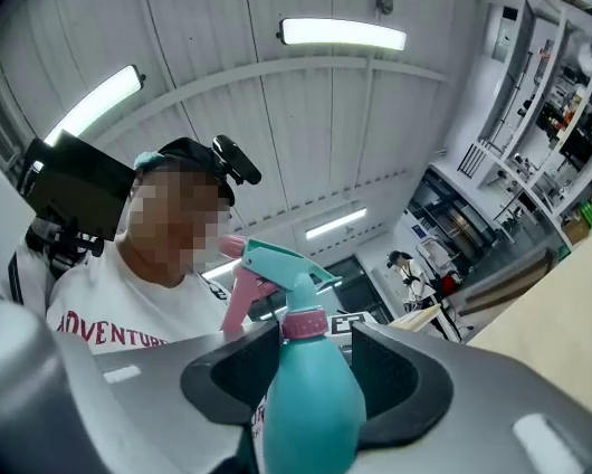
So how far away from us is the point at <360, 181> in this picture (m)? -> 2.76 m
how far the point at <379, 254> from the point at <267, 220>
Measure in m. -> 3.16 m
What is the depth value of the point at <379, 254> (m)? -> 4.18 m
